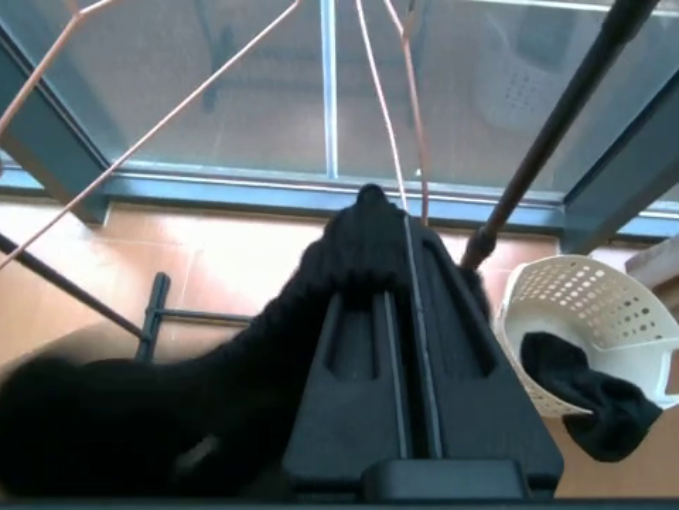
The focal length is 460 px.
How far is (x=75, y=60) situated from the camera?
1.075m

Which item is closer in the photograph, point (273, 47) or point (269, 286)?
point (273, 47)

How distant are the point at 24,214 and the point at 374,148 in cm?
115.5

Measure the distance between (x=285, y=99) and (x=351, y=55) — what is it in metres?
0.224

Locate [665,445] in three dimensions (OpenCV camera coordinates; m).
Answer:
(0.910, 0.531, 1.213)

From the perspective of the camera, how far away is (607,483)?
1167mm

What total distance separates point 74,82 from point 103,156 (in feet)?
1.026

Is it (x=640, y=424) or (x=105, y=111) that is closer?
(x=640, y=424)

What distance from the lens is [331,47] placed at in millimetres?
965

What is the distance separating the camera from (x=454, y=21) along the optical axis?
2.859 feet

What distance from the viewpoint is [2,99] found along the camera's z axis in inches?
40.84

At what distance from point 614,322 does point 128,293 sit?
1.379m

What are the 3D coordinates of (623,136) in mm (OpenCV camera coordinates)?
(703, -293, 1087)

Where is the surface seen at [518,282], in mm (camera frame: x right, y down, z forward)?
(432, 66, 1076)

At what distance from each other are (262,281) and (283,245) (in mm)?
132

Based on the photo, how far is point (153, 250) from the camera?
1437mm

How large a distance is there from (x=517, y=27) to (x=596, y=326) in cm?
82.6

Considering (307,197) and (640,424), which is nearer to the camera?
(640,424)

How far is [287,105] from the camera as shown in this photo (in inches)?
44.98

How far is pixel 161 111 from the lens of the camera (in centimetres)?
121.2

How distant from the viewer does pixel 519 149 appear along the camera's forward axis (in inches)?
47.76
